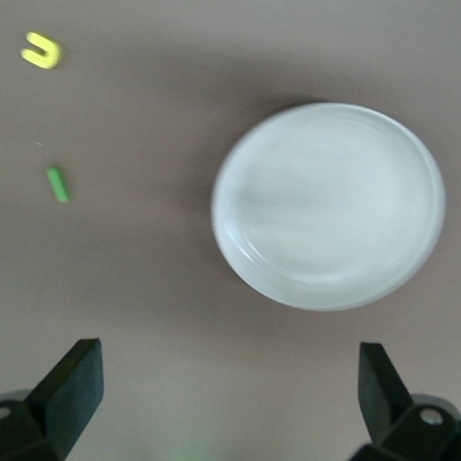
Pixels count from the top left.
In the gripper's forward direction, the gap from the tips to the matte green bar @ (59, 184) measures 23.6 cm.
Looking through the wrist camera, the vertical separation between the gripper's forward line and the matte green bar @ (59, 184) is 4.0 cm up.
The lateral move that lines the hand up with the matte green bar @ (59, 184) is 17.1 cm left.
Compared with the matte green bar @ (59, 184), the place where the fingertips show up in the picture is lower.
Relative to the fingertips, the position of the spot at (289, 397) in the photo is lower.
